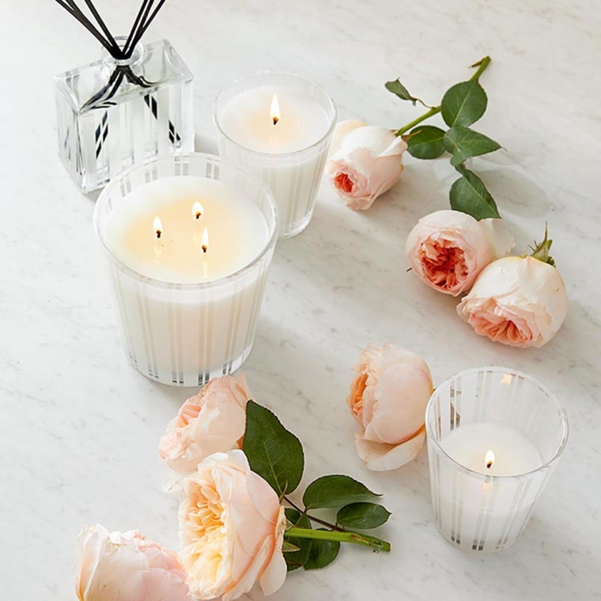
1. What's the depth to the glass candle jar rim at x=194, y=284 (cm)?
86.1 cm.
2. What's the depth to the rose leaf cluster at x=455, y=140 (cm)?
102.4 cm.
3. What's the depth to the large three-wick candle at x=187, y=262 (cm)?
88.8 cm.
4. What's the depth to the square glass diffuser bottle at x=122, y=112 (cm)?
99.2 cm.
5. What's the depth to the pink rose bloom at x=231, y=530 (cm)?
79.0 cm.
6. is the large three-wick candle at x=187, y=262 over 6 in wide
Nope.
